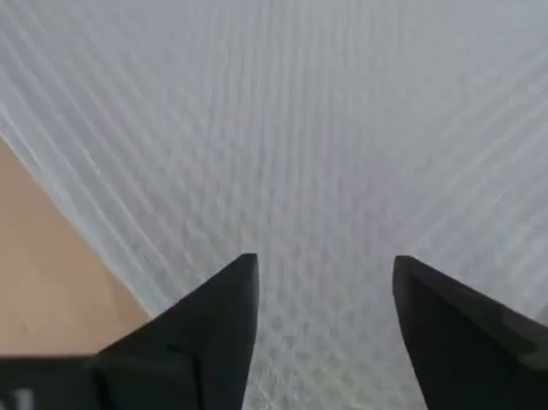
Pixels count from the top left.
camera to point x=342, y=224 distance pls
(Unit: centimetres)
13.7 centimetres
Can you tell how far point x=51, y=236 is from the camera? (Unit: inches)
5.6 inches
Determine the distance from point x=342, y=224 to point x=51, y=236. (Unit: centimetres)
10.1 centimetres
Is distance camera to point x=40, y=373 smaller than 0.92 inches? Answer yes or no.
No
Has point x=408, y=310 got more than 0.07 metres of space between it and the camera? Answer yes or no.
Yes
